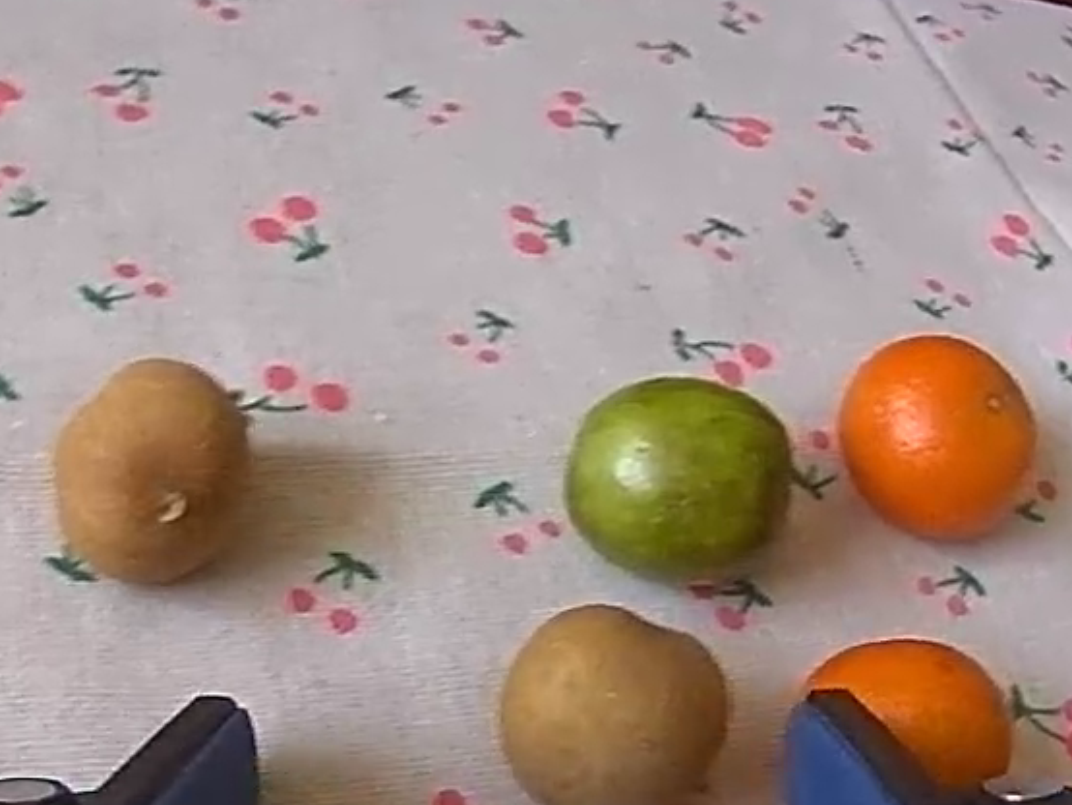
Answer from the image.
far object the brown kiwi at <149, 467> vs the orange at <935, 422> - The orange
the orange at <935, 422> - width - 0.034 m
the green fruit at <678, 475> real width - 0.031 m
the brown kiwi at <149, 467> span across - 0.025 m
